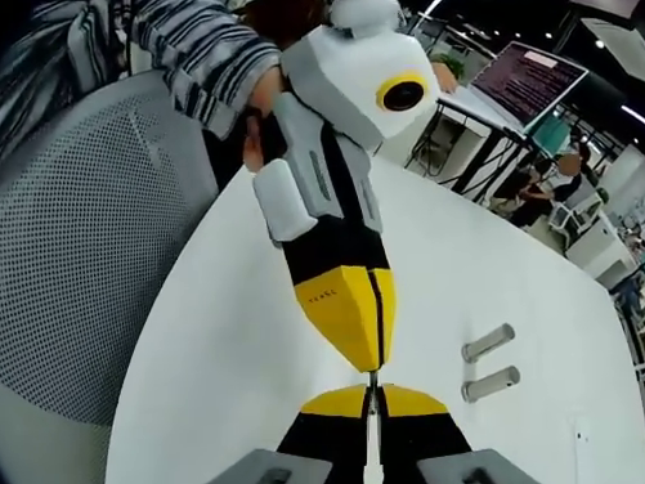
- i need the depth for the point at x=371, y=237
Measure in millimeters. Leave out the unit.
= 142
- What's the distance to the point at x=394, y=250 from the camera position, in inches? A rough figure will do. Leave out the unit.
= 13
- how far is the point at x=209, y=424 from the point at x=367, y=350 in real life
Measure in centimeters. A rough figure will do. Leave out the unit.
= 15
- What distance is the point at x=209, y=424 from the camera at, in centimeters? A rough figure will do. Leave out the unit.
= 16
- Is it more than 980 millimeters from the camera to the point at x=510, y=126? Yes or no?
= No.
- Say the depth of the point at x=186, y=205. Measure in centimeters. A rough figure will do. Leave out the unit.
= 27
